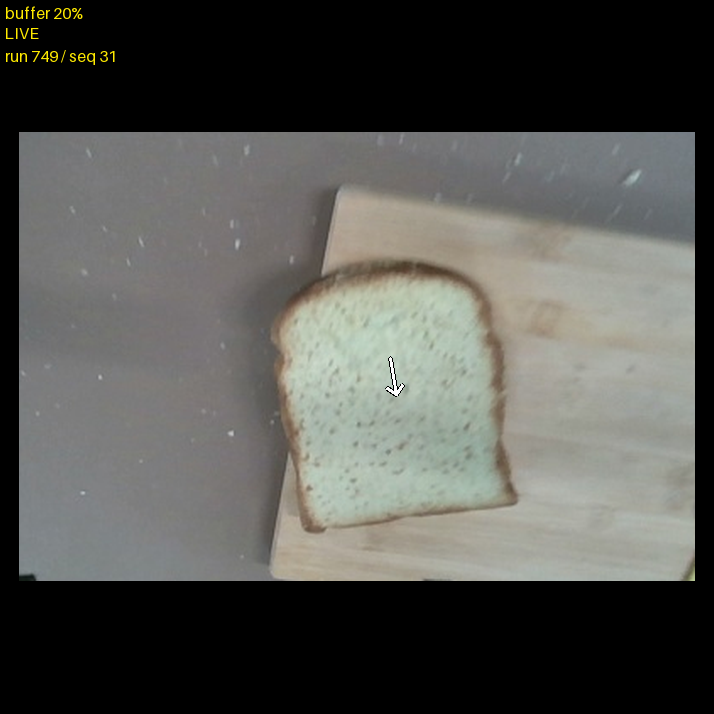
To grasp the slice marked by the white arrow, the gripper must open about 0.11m.
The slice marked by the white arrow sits 0.32m from the camera.
